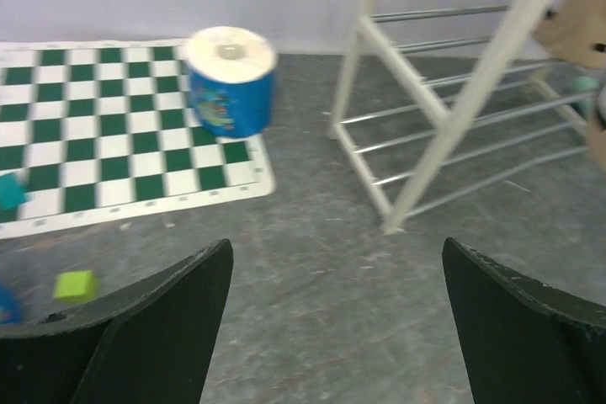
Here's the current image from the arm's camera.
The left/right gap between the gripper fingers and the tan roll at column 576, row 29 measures 26.3cm to the right.
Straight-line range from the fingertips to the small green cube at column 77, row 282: 32.9cm.
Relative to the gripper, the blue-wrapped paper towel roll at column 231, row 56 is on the left.
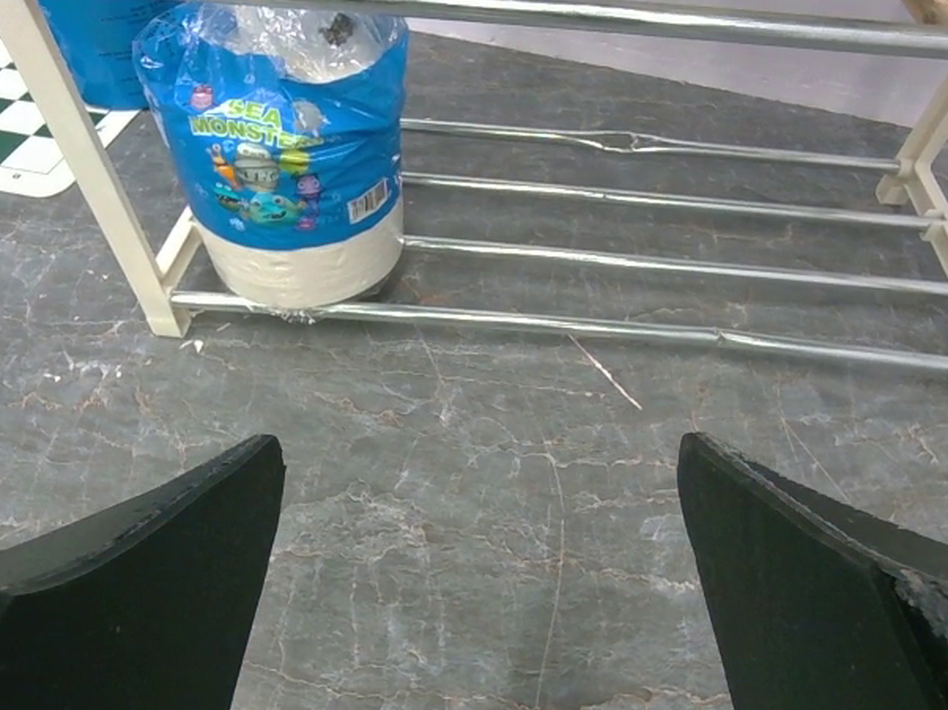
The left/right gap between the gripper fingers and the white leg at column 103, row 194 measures 16.8cm to the left.
